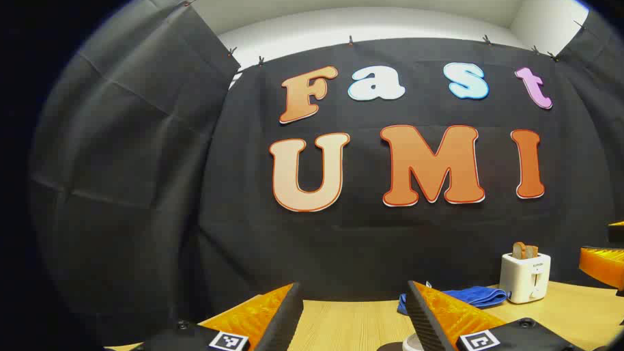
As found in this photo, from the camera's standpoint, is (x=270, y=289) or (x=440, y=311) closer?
(x=440, y=311)

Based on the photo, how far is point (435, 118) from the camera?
713 millimetres

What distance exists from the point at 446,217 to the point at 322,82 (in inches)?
34.12

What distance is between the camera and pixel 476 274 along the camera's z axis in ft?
1.722

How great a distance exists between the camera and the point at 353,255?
2.202 ft

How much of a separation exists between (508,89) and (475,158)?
1.619 ft

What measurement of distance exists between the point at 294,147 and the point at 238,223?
0.407m

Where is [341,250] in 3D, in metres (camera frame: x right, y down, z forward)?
(0.094, 0.284, 0.687)

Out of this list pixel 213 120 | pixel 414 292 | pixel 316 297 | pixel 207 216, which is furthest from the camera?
pixel 213 120

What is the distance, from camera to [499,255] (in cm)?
50.5

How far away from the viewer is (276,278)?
2.407 ft

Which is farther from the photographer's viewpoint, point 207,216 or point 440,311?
point 207,216

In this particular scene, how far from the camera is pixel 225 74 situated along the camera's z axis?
1.230 meters

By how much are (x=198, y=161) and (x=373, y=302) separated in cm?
96.0

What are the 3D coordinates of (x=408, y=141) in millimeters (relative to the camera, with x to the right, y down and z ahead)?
(334, -141, 705)

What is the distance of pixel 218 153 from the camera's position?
951mm

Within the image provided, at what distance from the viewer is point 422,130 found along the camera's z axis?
2.315 feet

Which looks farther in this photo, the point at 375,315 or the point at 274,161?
the point at 274,161

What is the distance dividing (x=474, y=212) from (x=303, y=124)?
0.770 meters

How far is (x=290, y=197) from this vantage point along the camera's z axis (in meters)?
0.791

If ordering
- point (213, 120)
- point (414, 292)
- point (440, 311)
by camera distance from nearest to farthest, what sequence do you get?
point (440, 311), point (414, 292), point (213, 120)

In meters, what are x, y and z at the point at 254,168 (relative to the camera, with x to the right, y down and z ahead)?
(-0.240, -0.036, 0.894)

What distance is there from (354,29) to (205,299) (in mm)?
1905
